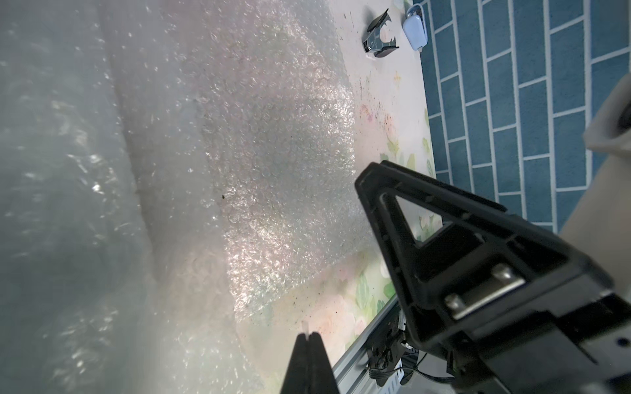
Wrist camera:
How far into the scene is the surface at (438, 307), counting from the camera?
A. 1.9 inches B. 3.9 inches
B

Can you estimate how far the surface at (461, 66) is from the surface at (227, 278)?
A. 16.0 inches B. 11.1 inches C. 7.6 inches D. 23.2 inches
D

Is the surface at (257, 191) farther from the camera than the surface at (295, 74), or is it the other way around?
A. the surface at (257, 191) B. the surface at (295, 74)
B

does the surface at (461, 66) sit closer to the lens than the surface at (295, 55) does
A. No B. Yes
A

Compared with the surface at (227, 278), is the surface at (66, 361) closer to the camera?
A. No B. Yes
B

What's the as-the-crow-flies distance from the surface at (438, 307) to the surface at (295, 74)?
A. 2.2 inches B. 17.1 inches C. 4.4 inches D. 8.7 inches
D

